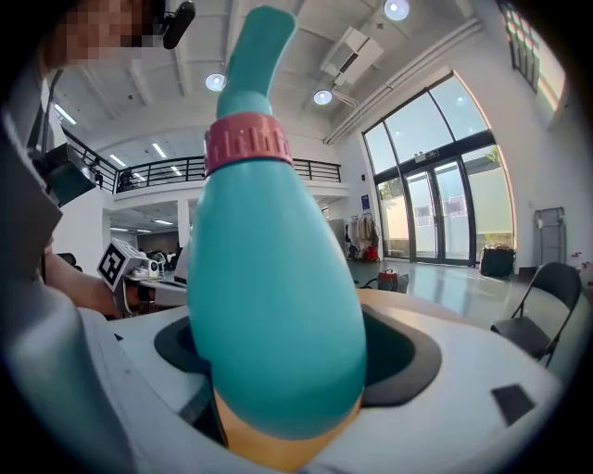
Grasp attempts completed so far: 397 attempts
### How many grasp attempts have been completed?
397 grasp attempts have been completed so far.

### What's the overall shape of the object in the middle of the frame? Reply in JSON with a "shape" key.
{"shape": "teardrop-like body tapering to a narrow neck"}

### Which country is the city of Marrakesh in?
Marrakesh is in Morocco.

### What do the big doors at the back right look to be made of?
Glass with dark framing

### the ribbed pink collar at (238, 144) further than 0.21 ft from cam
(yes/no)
yes

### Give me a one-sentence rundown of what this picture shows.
A wide-angle view of a large teal bottle-shaped object with a pinkish-red ribbed collar close to the camera, in a bright high-ceilinged room with tall glass doors and a black folding chair.

